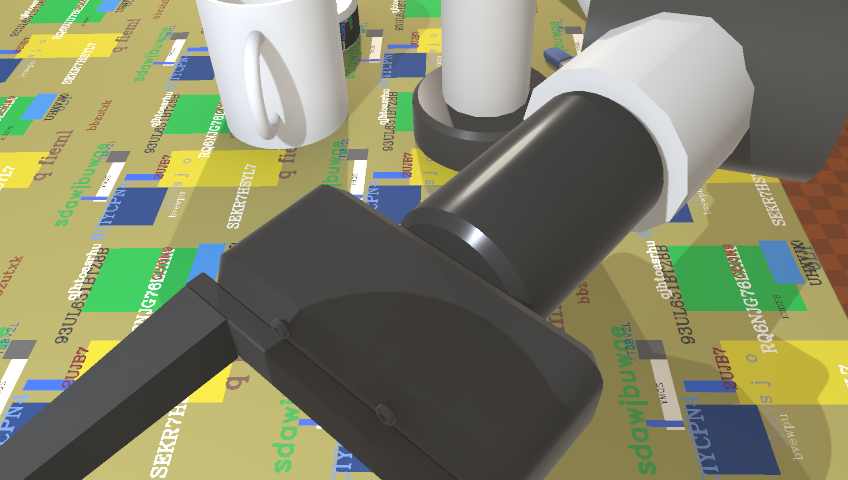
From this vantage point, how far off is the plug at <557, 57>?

23.3 inches

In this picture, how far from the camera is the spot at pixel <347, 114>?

22.0 inches

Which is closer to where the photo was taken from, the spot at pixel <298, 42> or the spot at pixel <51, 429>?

the spot at pixel <51, 429>

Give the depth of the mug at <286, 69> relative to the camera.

19.2 inches

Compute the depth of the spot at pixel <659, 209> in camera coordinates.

9.1 inches

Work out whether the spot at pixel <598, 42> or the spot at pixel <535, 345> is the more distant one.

the spot at pixel <598, 42>

